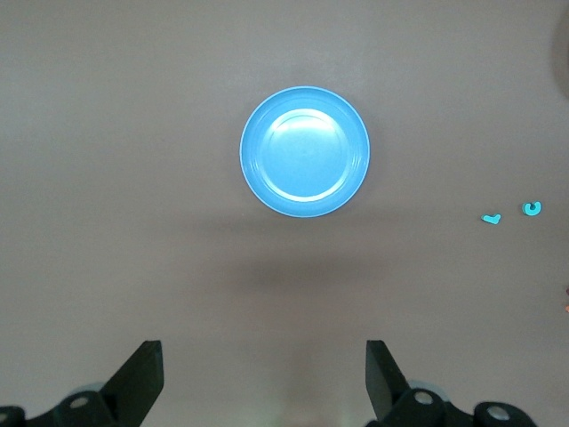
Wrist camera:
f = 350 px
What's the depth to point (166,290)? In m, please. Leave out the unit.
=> 0.607
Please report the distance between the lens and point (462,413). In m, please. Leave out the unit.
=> 0.105
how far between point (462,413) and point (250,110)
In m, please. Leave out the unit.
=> 0.501
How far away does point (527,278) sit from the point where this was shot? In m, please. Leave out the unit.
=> 0.572
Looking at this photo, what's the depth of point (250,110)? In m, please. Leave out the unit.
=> 0.537
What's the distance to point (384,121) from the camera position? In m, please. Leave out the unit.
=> 0.532
